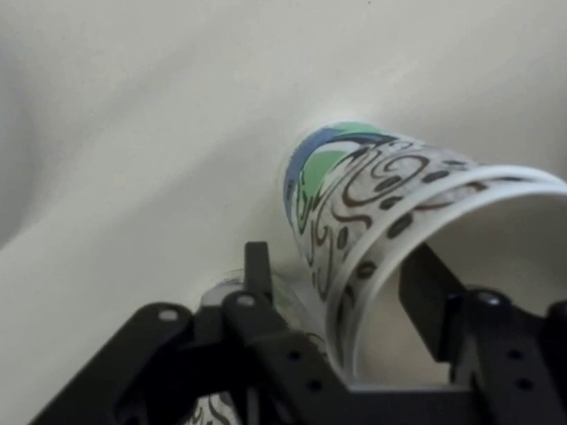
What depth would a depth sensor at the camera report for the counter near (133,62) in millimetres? 208
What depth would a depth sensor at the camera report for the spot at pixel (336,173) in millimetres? 191
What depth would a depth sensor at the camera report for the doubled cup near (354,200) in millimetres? 168
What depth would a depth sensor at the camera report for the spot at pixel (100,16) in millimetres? 199
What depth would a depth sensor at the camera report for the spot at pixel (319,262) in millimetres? 173
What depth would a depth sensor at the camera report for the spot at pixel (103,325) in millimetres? 256
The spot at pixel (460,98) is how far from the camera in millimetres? 256
